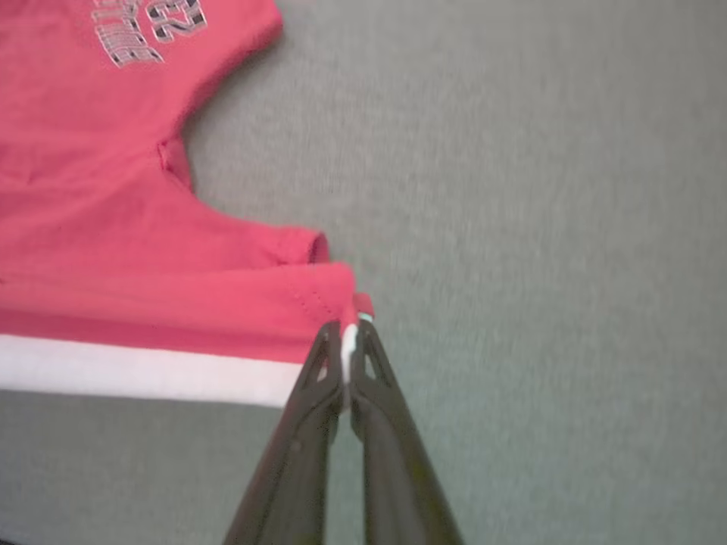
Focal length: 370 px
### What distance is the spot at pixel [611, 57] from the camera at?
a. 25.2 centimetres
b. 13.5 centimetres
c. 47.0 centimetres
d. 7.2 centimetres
a.

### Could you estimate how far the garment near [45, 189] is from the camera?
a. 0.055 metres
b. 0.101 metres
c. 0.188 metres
c.

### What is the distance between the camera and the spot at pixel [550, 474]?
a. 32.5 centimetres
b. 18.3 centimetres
b.

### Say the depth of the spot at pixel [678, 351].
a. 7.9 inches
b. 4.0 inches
a.

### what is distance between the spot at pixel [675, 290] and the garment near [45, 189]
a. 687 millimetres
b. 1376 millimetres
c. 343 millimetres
c.

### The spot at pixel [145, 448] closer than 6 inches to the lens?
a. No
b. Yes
a.

